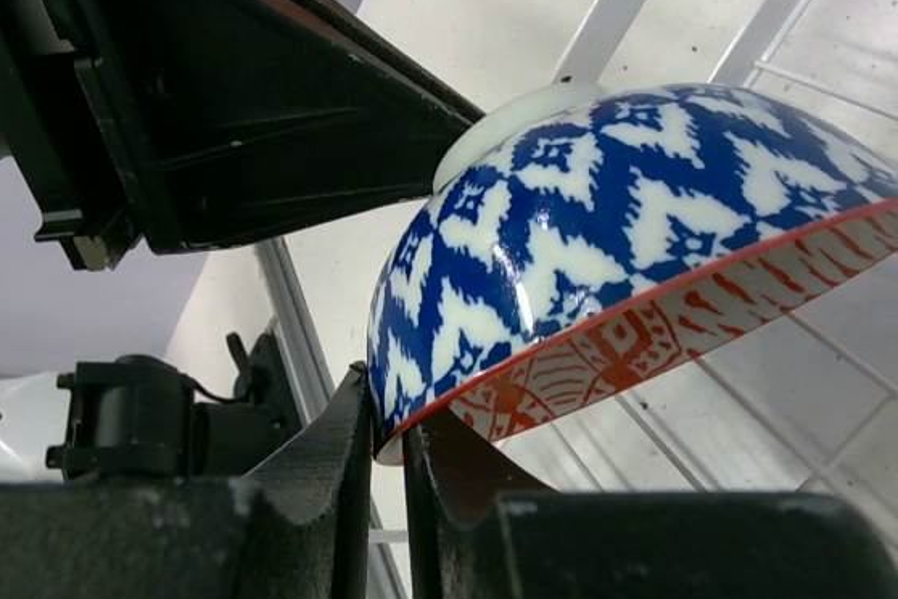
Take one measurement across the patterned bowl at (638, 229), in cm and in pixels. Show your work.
True span ≈ 8.4 cm
Opposite edges: (369, 344), (852, 140)
Span in pixels = √((852 − 369)² + (344 − 140)²) = 524 px
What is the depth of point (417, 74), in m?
0.160
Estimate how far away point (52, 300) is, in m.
0.664
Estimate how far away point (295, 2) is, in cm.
15.1
